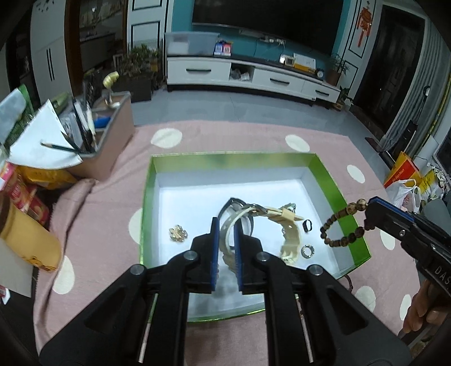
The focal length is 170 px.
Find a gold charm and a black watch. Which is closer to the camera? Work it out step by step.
Gold charm: at (178, 233), depth ≈ 21.8 cm
Black watch: at (235, 203), depth ≈ 24.7 cm
Compare the depths: 21.8 < 24.7
Closer to the camera: gold charm
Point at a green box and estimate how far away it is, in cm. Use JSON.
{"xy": [327, 180], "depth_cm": 25.3}
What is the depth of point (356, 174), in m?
0.38
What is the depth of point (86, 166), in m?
0.23
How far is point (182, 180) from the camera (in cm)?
27.0
